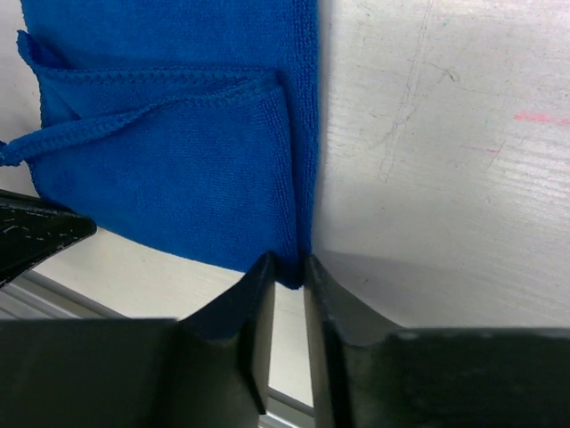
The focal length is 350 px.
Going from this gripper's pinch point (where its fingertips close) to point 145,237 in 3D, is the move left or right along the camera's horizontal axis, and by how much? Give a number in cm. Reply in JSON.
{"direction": "left", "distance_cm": 7.6}

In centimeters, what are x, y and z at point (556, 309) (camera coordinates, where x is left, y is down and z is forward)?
(-9.1, 3.1, 11.9)

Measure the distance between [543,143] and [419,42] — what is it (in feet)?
0.154

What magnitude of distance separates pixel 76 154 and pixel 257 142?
99 mm

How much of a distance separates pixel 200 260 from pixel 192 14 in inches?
4.20

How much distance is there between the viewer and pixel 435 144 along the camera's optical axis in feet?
0.374

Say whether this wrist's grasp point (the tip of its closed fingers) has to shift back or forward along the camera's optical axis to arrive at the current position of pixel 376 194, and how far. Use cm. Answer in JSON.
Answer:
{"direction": "back", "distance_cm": 2.0}

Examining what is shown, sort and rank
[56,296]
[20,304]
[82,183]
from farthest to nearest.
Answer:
[20,304]
[56,296]
[82,183]

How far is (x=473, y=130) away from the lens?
0.353ft

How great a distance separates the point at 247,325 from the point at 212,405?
27 millimetres

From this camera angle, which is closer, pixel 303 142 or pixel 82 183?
pixel 303 142

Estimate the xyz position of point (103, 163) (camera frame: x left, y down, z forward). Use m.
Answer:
(0.090, -0.027, 0.167)

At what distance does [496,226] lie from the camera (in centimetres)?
11.6

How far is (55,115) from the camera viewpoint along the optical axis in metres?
0.169

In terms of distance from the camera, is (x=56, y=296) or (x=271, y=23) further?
(x=56, y=296)

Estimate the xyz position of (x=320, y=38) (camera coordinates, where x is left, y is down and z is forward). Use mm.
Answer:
(-9, -60, 115)

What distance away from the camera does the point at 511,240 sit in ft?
0.381

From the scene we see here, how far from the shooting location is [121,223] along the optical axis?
7.30 inches

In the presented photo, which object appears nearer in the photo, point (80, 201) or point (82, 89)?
point (82, 89)

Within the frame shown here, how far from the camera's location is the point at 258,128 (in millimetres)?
130

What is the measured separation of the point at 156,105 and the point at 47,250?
4.33 inches

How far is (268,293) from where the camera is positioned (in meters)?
0.109

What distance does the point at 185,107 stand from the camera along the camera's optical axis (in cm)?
13.9

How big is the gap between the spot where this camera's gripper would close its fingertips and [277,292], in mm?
29

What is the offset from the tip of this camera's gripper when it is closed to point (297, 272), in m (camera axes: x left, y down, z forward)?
(-0.003, 0.005, 0.002)

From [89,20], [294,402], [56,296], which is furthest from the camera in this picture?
[56,296]
